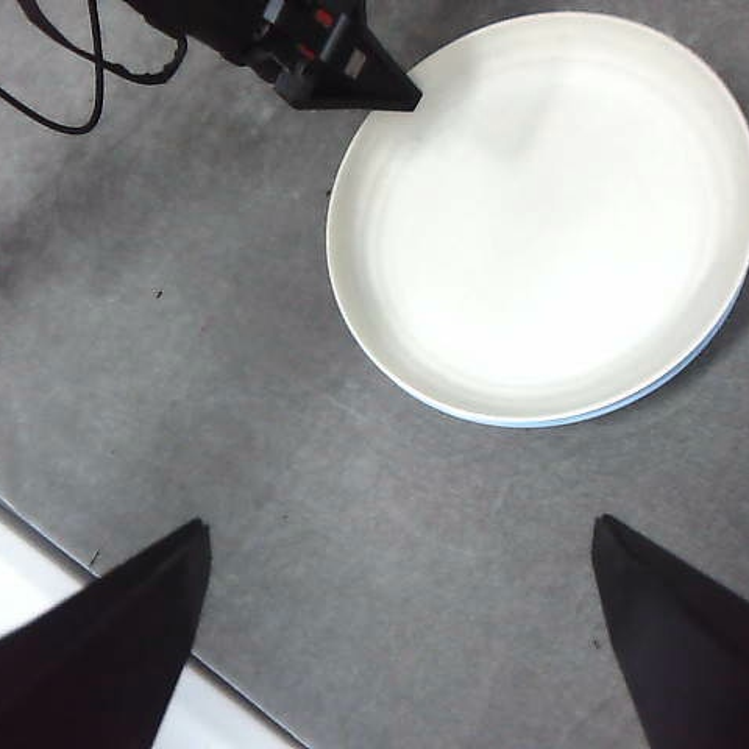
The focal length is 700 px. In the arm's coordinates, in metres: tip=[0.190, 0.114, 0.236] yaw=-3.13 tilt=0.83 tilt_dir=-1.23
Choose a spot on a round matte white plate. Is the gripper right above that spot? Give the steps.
Round matte white plate: pixel (542, 233)
Spot straight below the gripper: (562, 621)
Gap right in the picture ≈ 0.007 m, ignoring height (the point only appears left of the landing spot because of the viewpoint)
Gap up in the picture ≈ 0.188 m
Picture right, in the arm's axes = (cos(yaw), sin(yaw)) = (cos(-3.13), sin(-3.13)) = (-1.000, -0.012)
Picture up, in the arm's axes = (-sin(yaw), cos(yaw)) = (0.012, -1.000)
Move = gap right × picture right + gap up × picture up = 0.007 × (-1.000, -0.012) + 0.188 × (0.012, -1.000) = (-0.005, -0.188) m
New position = tip + move = (0.190, 0.114) + (-0.005, -0.188) = (0.185, -0.074) m
Length of the move = √((-0.005)² + (-0.188)²) = 0.188 m
Lined up (within 0.02 m)? 0.188 ≥ 0.02, so no
